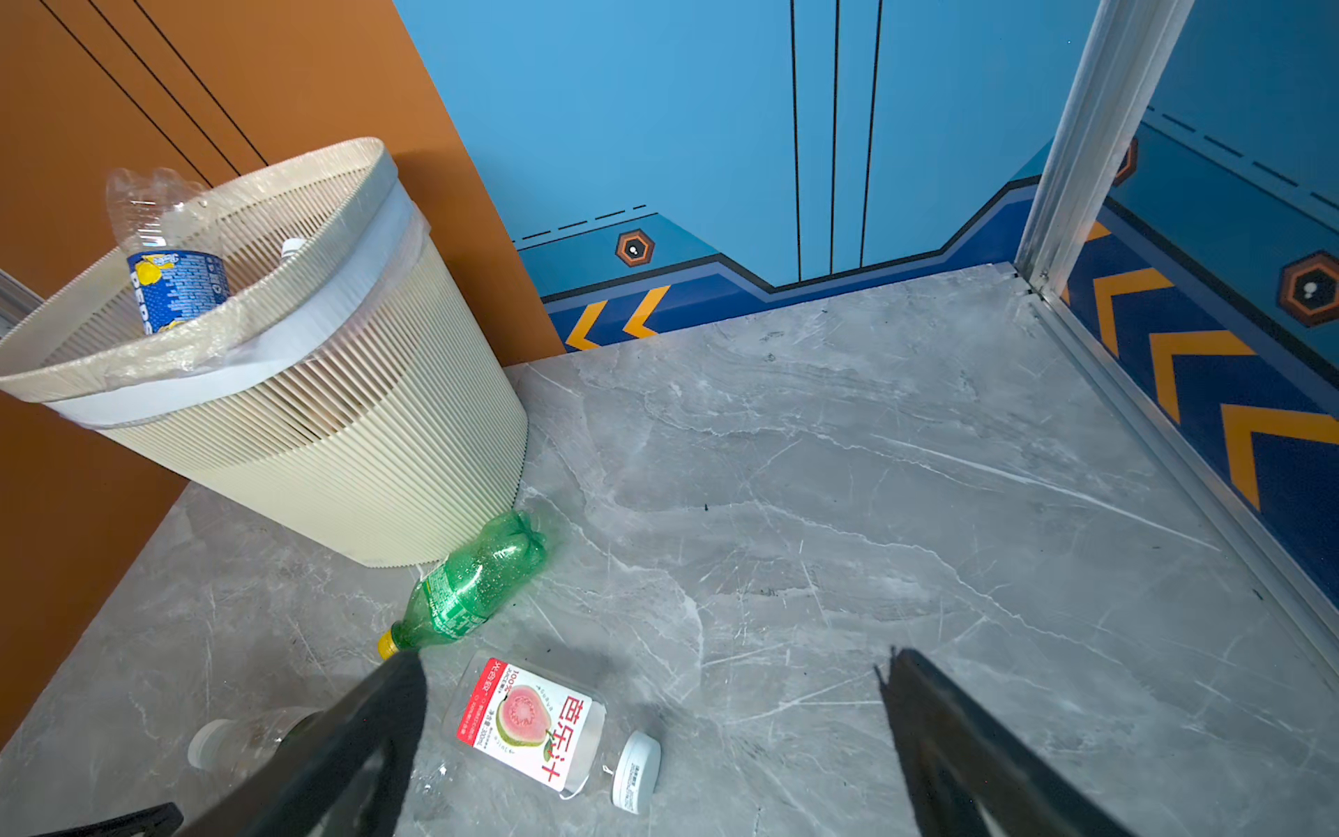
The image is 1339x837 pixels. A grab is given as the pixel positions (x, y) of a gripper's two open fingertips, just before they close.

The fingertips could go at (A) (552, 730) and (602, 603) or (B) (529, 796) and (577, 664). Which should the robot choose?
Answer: B

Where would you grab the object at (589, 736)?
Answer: [[519, 789], [569, 662]]

